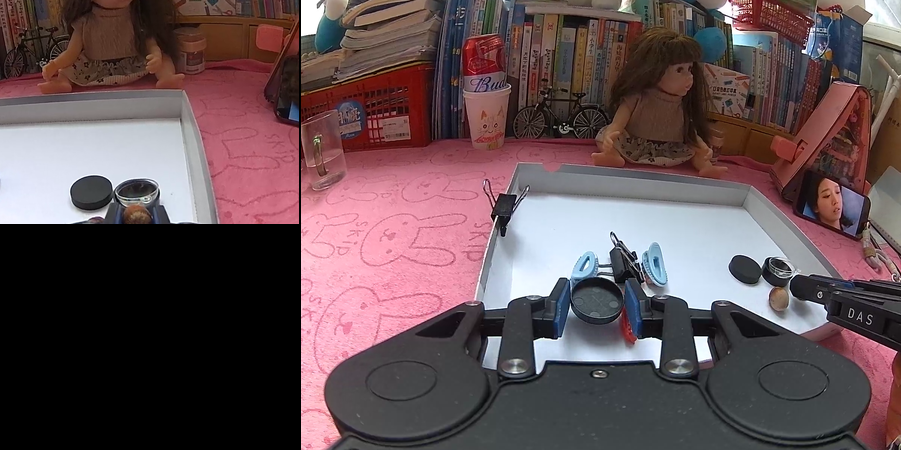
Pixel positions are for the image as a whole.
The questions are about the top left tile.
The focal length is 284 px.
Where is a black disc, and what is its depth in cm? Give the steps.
Position in the image: (91, 192)
Edge pixels: (70, 195), (113, 191)
Span in the image = sqrt((113 - 70)**2 + (195 - 191)**2) = 43 px
True span ~ 3.3 cm
Distance from the camera = focal length * true span / span in the image = 284 * 3.3 / 43 = 21.8 cm
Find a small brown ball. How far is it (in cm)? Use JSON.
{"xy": [136, 222], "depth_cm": 12.4}
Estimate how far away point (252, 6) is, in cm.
44.9
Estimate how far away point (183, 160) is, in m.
0.25
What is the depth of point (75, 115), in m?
0.33
